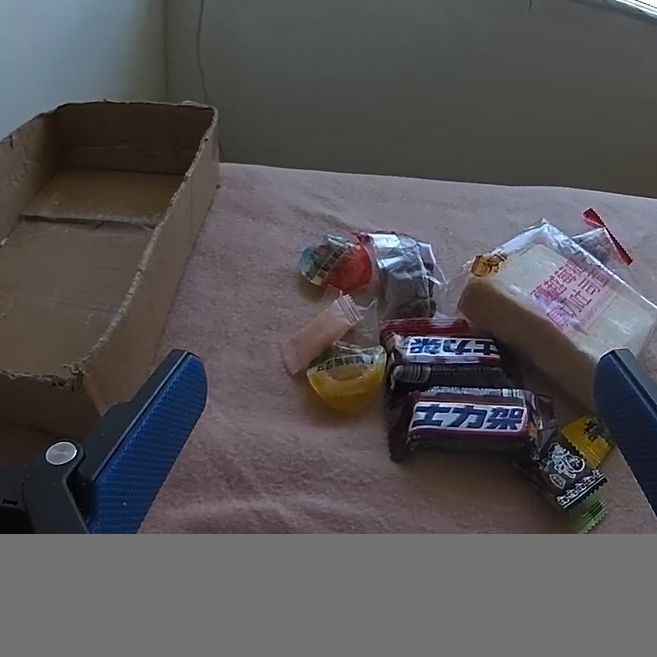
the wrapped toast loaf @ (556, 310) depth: 8.8 inches
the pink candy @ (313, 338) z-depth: 9.3 inches
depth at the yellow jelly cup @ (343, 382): 8.6 inches
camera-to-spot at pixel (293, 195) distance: 14.1 inches
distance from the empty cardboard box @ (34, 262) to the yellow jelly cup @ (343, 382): 8.8 inches
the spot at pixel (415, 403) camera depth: 8.2 inches
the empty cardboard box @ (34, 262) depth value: 10.8 inches
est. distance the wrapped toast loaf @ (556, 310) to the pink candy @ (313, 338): 5.1 inches
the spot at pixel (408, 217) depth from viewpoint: 13.8 inches
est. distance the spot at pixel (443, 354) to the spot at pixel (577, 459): 3.4 inches
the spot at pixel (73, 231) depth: 11.9 inches
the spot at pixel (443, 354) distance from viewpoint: 8.9 inches
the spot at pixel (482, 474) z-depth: 7.5 inches
